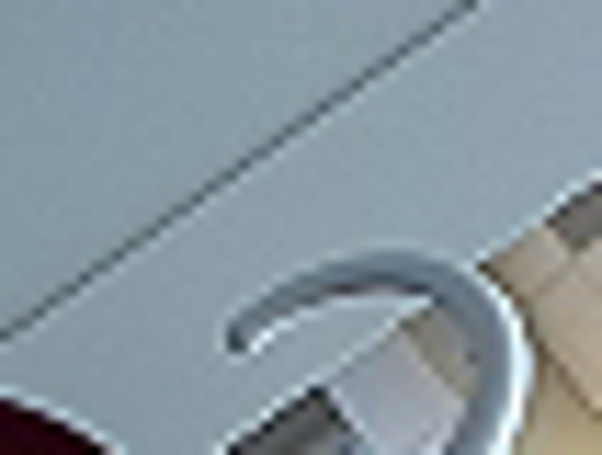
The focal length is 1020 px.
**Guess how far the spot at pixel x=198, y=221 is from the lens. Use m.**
I'd estimate 0.505 m.

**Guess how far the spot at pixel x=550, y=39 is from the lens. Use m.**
I'd estimate 0.523 m.

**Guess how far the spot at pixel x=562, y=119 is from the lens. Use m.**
I'd estimate 0.524 m.

